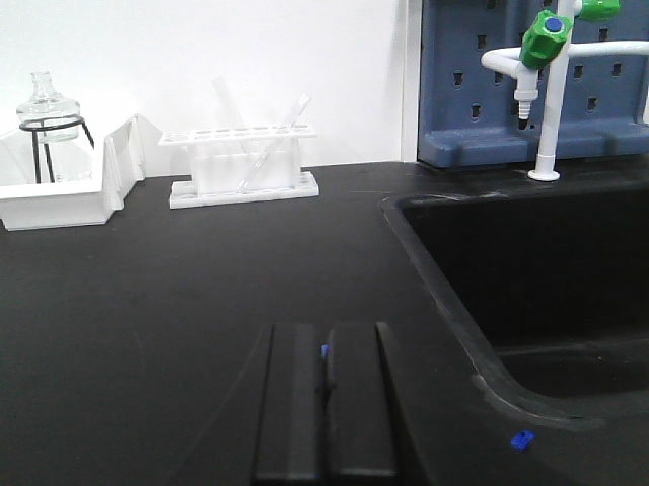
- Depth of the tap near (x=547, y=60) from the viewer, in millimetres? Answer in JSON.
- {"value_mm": 532}
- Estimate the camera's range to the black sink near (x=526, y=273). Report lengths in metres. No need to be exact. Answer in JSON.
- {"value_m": 0.76}
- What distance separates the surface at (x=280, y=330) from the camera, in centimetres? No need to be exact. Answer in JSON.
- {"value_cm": 11}
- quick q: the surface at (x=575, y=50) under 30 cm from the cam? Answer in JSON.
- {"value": false}
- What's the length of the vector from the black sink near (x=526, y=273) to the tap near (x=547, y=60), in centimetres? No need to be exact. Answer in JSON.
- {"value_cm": 34}
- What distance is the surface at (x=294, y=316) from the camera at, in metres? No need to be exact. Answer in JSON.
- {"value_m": 0.46}
